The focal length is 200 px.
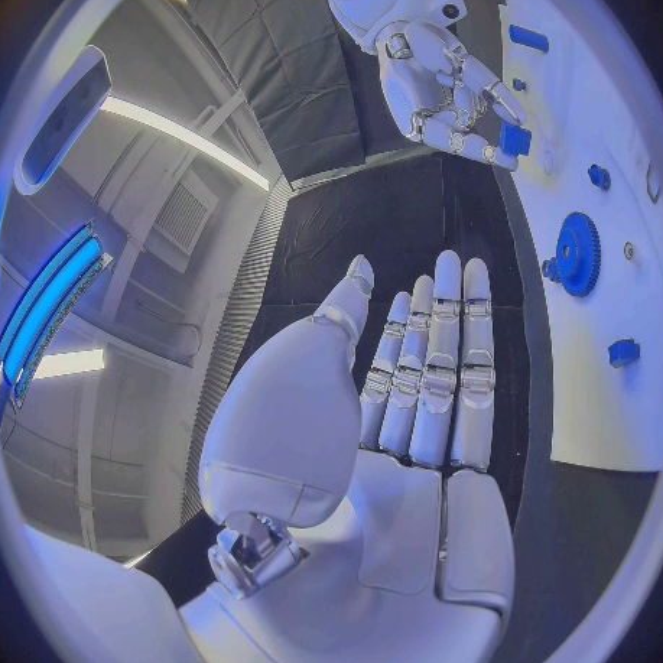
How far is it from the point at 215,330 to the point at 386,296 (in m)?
1.348

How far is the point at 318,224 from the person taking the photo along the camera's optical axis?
1146 mm

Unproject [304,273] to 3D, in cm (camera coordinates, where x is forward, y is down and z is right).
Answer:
(107.9, -25.9, -15.4)

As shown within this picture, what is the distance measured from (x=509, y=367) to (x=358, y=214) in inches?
35.87

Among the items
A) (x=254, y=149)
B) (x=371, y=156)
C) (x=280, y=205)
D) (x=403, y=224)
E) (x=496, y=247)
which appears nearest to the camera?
(x=496, y=247)

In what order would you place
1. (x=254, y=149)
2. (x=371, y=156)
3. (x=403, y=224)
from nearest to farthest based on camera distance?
(x=403, y=224) → (x=371, y=156) → (x=254, y=149)

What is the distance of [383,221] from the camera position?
0.905m

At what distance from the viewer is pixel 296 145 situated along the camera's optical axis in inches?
42.55

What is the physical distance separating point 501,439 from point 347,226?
1038 mm

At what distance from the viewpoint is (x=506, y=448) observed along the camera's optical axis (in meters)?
0.431

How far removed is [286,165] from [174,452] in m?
2.046

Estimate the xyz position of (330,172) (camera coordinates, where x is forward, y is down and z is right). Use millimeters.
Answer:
(1281, -937, -16)

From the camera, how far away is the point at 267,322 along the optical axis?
1.124 meters

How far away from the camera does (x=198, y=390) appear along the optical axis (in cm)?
134.8

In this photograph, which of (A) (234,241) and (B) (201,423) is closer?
(B) (201,423)

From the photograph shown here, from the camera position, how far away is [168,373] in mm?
1466

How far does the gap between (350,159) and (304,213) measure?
0.425m

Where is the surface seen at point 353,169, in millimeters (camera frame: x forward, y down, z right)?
(1167, -879, 141)

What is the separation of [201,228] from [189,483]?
6.424ft

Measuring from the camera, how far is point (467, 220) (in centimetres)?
68.2

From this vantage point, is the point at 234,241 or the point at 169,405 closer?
the point at 169,405

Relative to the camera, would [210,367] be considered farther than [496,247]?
Yes

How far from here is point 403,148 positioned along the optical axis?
1050mm
